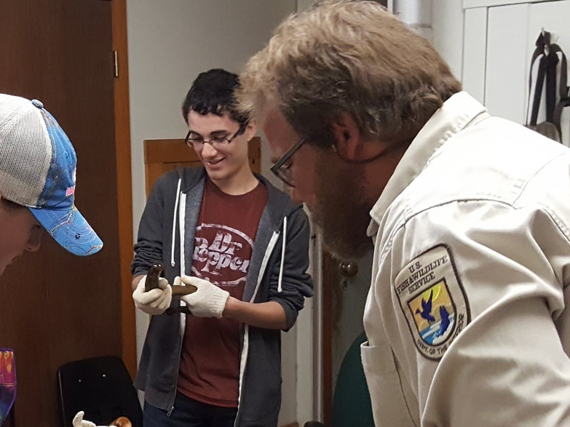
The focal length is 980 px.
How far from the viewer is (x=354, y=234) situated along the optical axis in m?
1.30

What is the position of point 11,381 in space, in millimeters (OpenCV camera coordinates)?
(-859, 527, 2996)

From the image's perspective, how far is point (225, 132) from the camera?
2795 millimetres

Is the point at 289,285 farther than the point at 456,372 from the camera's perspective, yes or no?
Yes

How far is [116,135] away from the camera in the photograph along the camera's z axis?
3.71 m

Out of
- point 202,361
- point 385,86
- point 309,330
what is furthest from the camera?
point 309,330

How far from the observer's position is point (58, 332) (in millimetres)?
3511

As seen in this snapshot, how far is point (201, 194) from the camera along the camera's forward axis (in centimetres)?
288

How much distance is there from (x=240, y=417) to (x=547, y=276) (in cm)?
184

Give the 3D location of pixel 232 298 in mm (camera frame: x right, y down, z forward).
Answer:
(-148, 240, 2737)

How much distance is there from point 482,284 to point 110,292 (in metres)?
2.90

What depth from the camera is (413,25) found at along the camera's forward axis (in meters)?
2.92

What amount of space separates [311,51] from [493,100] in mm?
1869

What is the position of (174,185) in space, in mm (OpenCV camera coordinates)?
(-331, -82, 2908)

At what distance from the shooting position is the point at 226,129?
2788mm

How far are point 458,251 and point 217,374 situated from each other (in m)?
1.87

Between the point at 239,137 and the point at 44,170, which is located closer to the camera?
the point at 44,170

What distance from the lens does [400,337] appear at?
1.05 meters

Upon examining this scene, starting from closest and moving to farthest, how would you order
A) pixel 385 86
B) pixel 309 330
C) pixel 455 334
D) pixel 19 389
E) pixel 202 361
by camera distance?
pixel 455 334 < pixel 385 86 < pixel 202 361 < pixel 19 389 < pixel 309 330

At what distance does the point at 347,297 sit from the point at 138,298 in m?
1.42

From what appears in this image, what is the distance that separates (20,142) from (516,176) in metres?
0.64

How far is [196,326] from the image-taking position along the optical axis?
2787 mm

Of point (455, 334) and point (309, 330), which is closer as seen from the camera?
point (455, 334)
